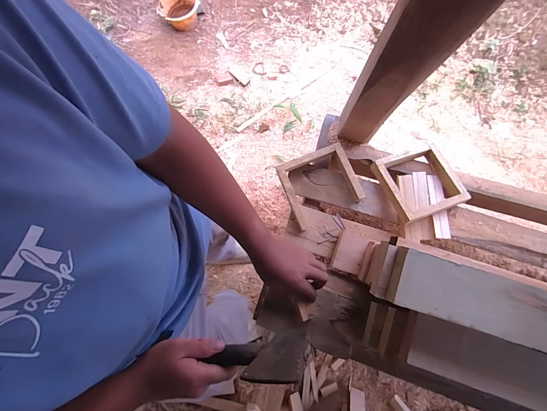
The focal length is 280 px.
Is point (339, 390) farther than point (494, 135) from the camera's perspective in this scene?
No

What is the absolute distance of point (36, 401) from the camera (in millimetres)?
235

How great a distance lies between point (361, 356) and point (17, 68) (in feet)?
2.188

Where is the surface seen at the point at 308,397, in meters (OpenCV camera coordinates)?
(0.144, 0.798, 1.172)

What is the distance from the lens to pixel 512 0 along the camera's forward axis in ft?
5.769

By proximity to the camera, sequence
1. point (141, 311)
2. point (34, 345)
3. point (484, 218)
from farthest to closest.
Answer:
1. point (484, 218)
2. point (141, 311)
3. point (34, 345)

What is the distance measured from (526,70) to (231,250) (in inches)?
85.48

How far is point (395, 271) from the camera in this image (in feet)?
1.305

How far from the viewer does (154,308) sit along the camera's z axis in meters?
0.370

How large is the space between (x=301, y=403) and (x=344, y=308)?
0.867 meters

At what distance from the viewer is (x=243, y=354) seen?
1.274 feet

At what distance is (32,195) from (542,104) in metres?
2.630

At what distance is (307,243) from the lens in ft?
2.047

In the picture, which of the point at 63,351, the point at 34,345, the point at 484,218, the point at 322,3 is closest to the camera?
the point at 34,345

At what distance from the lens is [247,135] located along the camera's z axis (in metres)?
1.684

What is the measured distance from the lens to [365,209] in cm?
62.9

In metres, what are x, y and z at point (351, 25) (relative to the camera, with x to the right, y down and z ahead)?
(0.514, -1.184, 1.860)

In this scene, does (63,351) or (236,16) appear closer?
(63,351)

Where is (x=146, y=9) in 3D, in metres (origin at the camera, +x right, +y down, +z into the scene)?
(-0.846, -1.301, 1.877)

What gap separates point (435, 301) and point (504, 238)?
0.374 m

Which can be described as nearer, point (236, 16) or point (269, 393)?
point (269, 393)

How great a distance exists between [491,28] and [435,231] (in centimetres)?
196.2

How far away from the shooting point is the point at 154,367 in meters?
0.378
